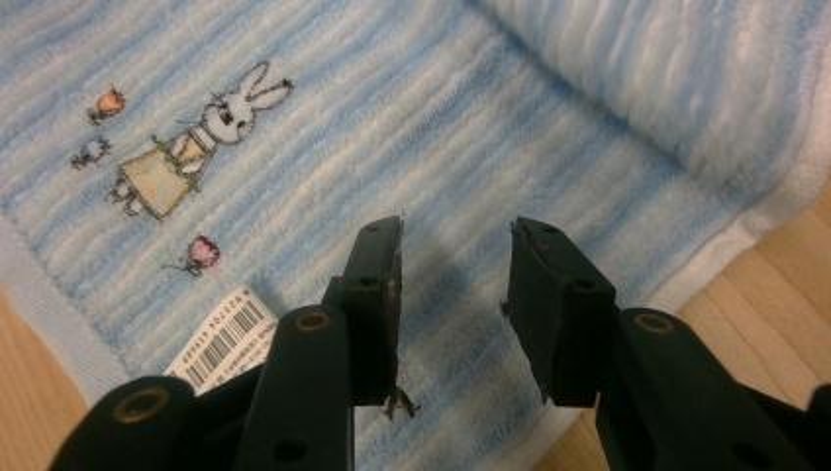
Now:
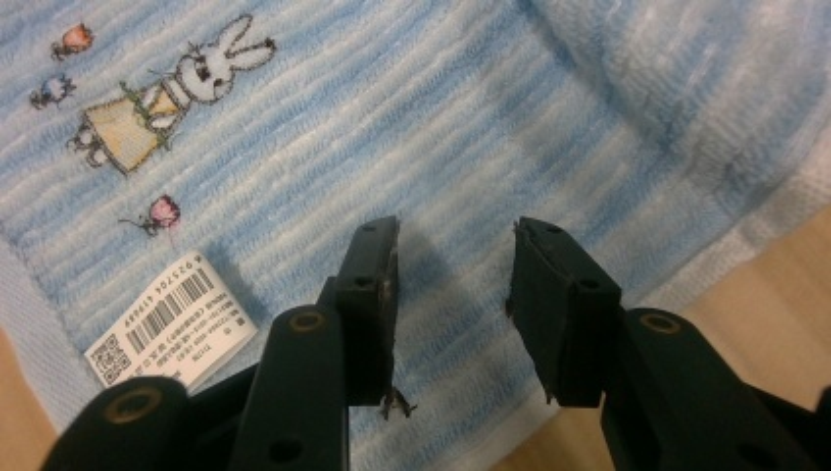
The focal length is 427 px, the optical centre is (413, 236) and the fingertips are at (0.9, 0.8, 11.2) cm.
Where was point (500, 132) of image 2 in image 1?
[514, 144]
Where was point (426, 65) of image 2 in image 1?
[440, 87]
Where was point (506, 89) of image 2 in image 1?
[516, 105]
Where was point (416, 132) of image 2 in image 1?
[435, 150]
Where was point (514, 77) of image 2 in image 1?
[522, 94]
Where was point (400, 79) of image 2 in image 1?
[416, 100]
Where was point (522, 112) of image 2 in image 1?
[533, 125]
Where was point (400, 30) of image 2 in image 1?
[411, 56]
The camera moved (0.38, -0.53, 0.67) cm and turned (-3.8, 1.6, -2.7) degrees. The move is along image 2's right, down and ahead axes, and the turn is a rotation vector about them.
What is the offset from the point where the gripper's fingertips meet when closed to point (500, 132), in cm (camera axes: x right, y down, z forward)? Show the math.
Same point in image 1: (514, 144)
Lens distortion: small
Corrected for the turn = (514, 144) rotated by (3.8, -1.6, 2.7) degrees = (508, 119)
Disparity in y = 119 - 132 = -13 px
Pixels from centre = 119 - 236 = -117 px
Depth = (focal length * move down - pixels from centre * move ahead) / disparity = (427 * (-0.53) - (-117) * 0.67) / (-13) = (-226.31 - (-78.39)) / (-13) = -147.92 / (-13) = 11.4 cm
Right of the camera = (x - centre x) * depth / focal length = (500 - 413) * 11.4 / 427 = 2.3 cm
Down from the camera = (y - centre y) * depth / focal length = (132 - 236) * 11.4 / 427 = -2.8 cm
From the fingertips = (right, down, depth) - fingertips = (2.3, -2.8, 11.4) - (0.9, 0.8, 11.2) = (1.4, -3.6, 0.2) cm
If I closed now, would that point be between the fingertips? no
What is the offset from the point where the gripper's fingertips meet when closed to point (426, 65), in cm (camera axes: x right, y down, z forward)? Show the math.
Same point in image 1: (440, 87)
Lens distortion: small, but the point shifts too little to triangulate reliably
Depth ≈ 12.1 cm
Right of the camera = (x - centre x) * depth / focal length = (426 - 413) * 12.1 / 427 = 0.4 cm
Down from the camera = (y - centre y) * depth / focal length = (65 - 236) * 12.1 / 427 = -4.8 cm
From the fingertips = (right, down, depth) - fingertips = (0.4, -4.8, 12.1) - (0.9, 0.8, 11.2) = (-0.5, -5.6, 0.9) cm
If I closed now, would that point be between the fingertips? no
